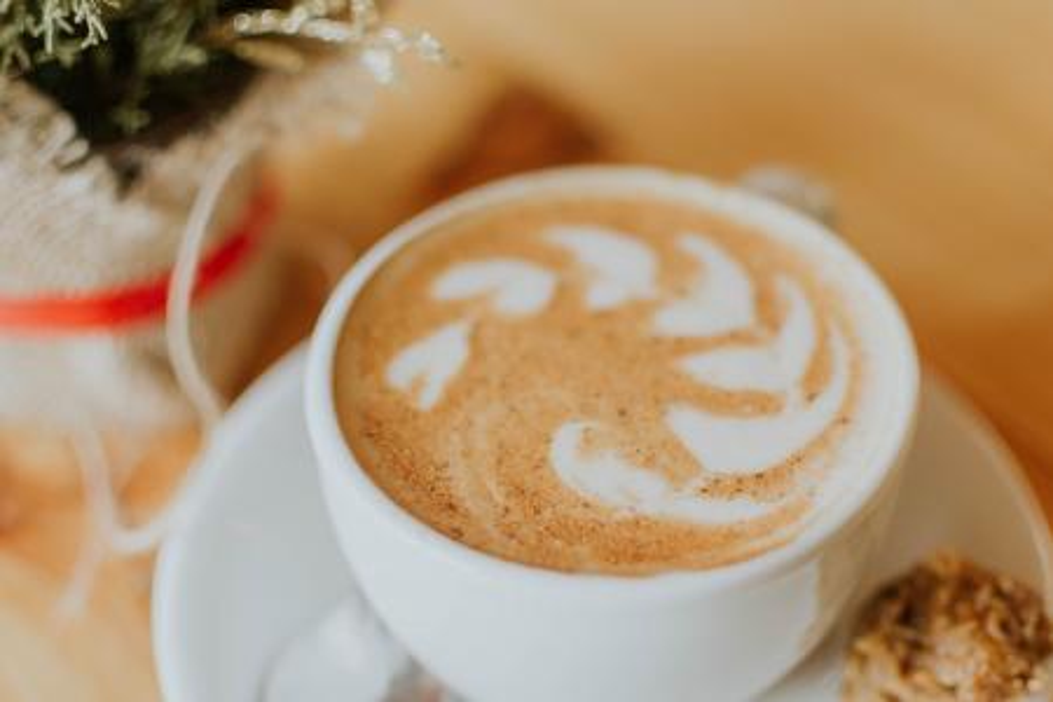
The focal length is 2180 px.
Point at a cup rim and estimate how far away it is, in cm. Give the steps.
Position in the image: (576, 579)
Edges: (310, 373), (913, 401)
Size in the image = sqrt((913 - 310)^2 + (401 - 373)^2) = 604 px
Physical size: about 9.5 cm
Distance from the camera = focal length * physical size / size in the image = 2180 * 9.5 / 604 = 34.3 cm
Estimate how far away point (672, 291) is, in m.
0.376
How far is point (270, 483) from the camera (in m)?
0.390
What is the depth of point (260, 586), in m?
0.376
